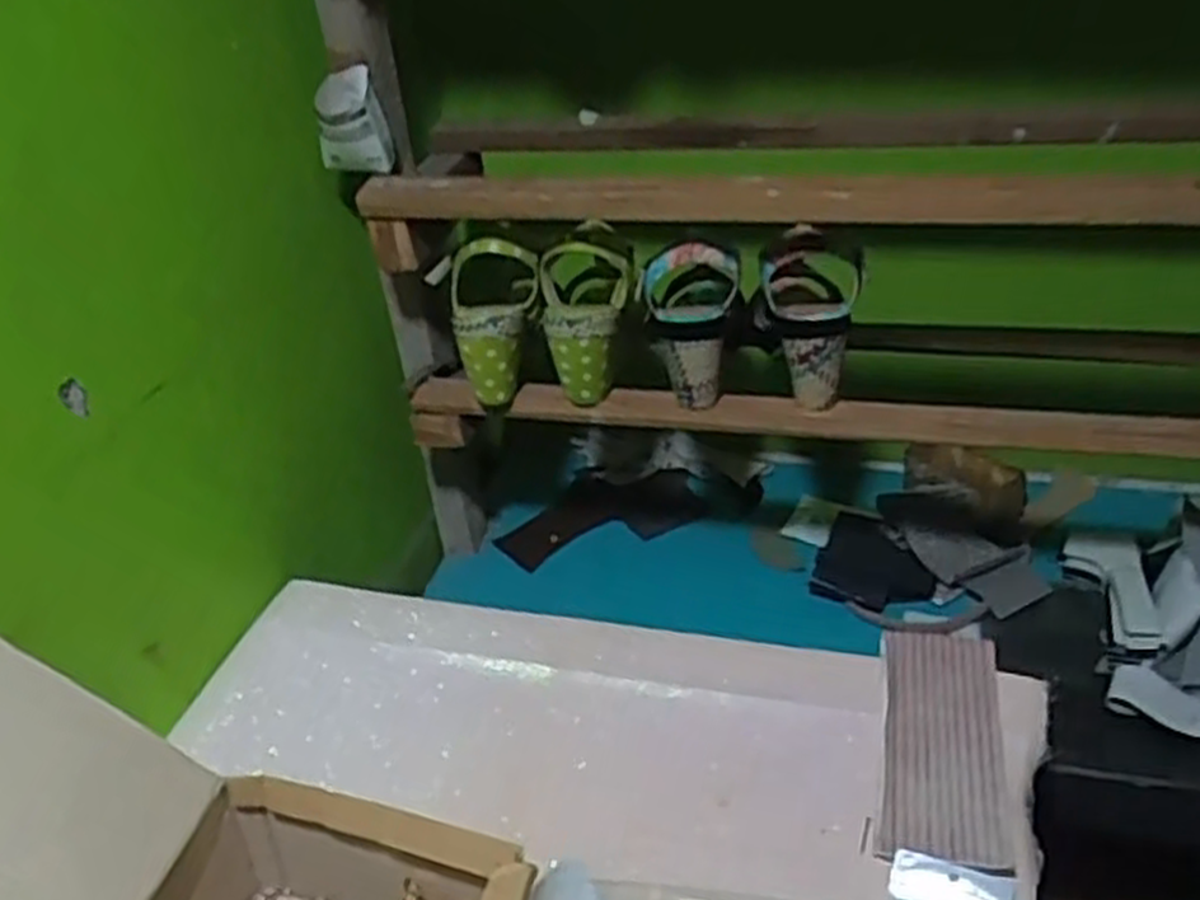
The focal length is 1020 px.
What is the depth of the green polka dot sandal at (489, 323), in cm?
89.8
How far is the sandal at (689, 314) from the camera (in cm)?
85.9
